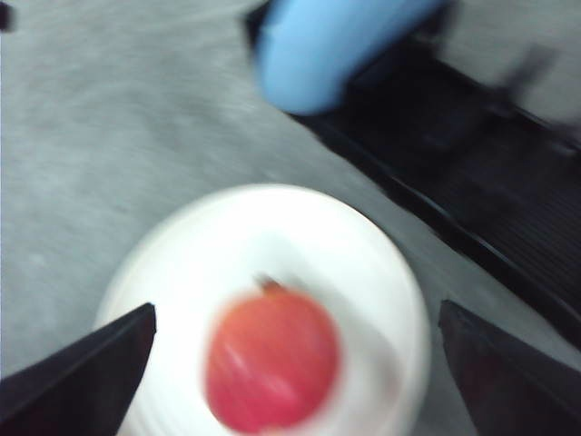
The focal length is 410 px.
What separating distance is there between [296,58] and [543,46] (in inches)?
9.95

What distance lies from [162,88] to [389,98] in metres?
0.210

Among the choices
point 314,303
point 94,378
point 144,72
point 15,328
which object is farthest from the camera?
point 144,72

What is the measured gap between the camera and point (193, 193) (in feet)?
1.078

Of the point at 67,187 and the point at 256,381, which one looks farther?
the point at 67,187

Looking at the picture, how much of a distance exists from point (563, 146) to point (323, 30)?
192 mm

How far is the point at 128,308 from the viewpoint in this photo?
0.280m

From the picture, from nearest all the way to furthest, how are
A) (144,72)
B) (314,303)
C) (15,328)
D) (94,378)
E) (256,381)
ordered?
(94,378)
(256,381)
(314,303)
(15,328)
(144,72)

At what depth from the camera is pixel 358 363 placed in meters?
0.253

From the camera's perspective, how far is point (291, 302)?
0.210 m

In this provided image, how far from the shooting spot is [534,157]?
277 millimetres

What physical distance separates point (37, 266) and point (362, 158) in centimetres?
26.1

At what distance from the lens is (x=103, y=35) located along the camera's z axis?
42.9cm

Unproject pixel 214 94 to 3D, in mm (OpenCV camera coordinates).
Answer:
(-76, -111, 372)

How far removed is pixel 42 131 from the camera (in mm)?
380

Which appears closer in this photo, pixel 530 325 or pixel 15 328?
pixel 530 325

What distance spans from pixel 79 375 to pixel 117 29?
441 mm

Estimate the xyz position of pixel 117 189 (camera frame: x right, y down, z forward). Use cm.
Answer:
(-14.9, -2.3, 33.9)

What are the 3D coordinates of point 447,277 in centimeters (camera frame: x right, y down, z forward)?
(9.8, 4.0, 27.0)

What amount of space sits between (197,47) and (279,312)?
0.304 m

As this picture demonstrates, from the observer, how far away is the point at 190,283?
29.2cm

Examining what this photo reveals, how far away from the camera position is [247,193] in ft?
0.957

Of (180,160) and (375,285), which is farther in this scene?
(180,160)
